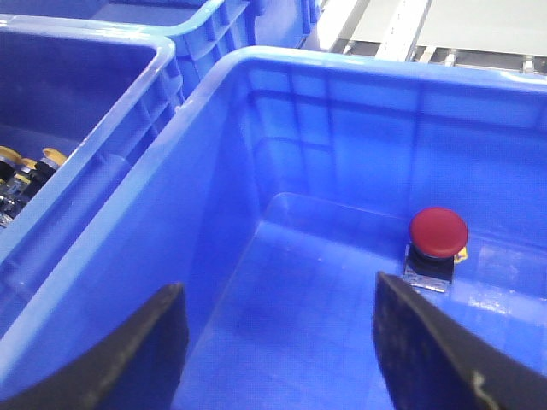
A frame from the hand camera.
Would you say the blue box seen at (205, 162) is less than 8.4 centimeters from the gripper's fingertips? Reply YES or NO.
NO
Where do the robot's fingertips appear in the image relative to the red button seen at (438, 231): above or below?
below
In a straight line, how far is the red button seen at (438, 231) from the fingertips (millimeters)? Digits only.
193
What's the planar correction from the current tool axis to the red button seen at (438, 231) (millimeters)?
108 right; 49 down
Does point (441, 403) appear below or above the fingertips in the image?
below
